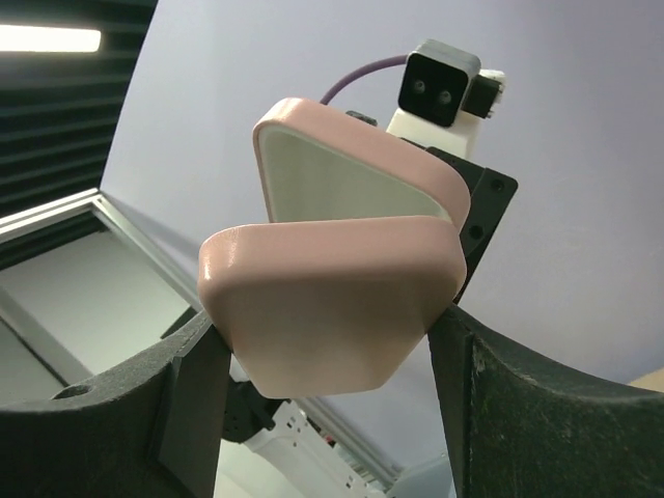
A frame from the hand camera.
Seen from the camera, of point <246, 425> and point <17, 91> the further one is point <17, 91>.
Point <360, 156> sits 14.4 centimeters from the camera.
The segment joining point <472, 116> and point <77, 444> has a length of 27.3 centimeters.
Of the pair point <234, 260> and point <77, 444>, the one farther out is point <234, 260>.
